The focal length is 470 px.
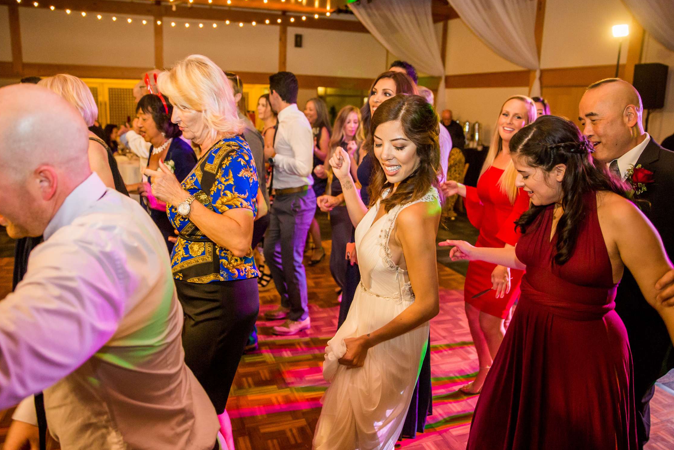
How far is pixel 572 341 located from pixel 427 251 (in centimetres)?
54

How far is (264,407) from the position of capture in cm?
260

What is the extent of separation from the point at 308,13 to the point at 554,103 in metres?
5.45

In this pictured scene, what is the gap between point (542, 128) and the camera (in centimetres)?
154

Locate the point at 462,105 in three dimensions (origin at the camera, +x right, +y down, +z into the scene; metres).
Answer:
(2.57, -2.46, 9.78)

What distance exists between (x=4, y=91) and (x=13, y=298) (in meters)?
0.32

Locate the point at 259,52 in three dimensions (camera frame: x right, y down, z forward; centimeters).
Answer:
(-166, -366, 1003)

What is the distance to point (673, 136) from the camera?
539 cm

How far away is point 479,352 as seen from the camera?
2802 mm

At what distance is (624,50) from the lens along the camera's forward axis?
651cm

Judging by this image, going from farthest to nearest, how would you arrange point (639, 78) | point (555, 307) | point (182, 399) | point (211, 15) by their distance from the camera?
point (211, 15) > point (639, 78) > point (555, 307) > point (182, 399)

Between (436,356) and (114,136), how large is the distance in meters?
6.40

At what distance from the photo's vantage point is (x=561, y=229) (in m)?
1.52

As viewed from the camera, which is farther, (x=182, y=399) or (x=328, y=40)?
(x=328, y=40)

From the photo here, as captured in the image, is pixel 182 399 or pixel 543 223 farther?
pixel 543 223

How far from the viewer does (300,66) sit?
10.4 m

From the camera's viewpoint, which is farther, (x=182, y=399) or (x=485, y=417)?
(x=485, y=417)

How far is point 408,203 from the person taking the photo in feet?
5.22

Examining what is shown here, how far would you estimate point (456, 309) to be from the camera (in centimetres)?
404

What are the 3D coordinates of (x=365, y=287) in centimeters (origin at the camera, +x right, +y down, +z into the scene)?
(10, 23, 175)

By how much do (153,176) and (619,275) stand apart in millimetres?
1562

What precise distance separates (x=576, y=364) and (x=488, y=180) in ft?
4.63

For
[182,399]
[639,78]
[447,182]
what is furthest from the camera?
[639,78]
